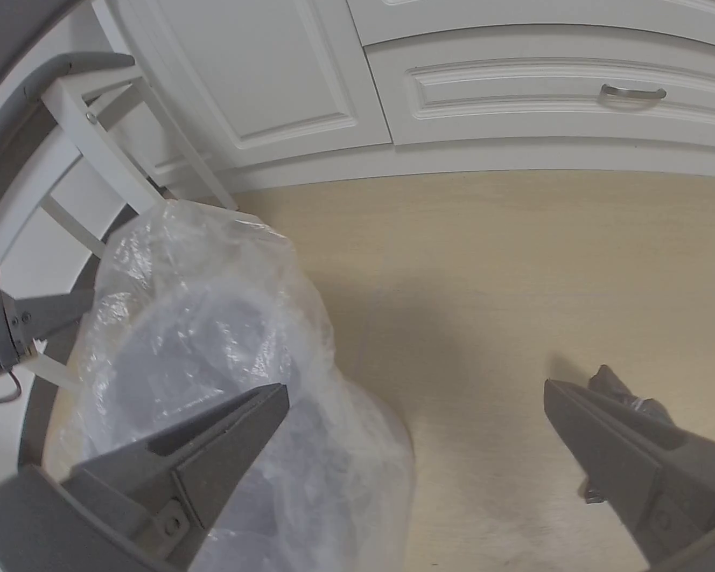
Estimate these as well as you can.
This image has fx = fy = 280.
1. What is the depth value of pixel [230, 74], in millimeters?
roughly 404mm
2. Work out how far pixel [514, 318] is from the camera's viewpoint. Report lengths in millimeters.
roughly 320mm
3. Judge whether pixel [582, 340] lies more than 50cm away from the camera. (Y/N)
N
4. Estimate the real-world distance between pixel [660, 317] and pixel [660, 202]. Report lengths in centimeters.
roughly 22.6cm
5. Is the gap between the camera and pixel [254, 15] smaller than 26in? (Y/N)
Y
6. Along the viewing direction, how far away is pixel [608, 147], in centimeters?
roughly 31.4cm
